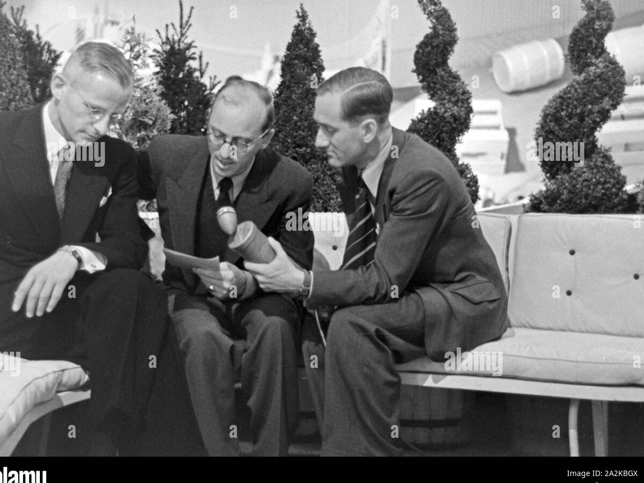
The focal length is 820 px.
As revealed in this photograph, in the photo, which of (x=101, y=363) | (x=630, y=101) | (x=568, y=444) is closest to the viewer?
(x=101, y=363)

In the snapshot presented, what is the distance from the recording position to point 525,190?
589 cm

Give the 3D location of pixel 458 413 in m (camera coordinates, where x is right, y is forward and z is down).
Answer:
(0.60, 3.58, 0.76)

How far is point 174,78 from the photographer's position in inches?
193

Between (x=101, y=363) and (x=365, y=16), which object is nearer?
(x=101, y=363)

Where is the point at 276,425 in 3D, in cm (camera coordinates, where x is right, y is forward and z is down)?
(-16, 292, 66)

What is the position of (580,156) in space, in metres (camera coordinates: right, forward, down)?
(1.59, 5.03, -0.52)

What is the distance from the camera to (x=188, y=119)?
16.1 feet

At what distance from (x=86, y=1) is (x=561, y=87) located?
3.24 m

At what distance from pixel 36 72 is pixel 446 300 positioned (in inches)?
131

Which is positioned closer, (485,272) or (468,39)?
(485,272)

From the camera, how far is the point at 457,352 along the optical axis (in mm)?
3092

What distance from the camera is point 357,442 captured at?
2.87 meters

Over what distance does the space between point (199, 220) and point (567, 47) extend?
331 cm

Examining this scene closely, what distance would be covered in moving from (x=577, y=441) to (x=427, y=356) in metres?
0.65

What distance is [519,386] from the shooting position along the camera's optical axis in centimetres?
310

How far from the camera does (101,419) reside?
8.94 feet

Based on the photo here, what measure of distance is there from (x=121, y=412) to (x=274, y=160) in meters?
1.24

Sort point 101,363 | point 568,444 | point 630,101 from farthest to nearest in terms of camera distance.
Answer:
point 630,101
point 568,444
point 101,363

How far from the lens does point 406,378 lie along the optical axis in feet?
10.2

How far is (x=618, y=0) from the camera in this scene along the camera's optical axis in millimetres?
5494

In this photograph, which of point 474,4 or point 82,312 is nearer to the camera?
point 82,312

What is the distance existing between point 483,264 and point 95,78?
163cm
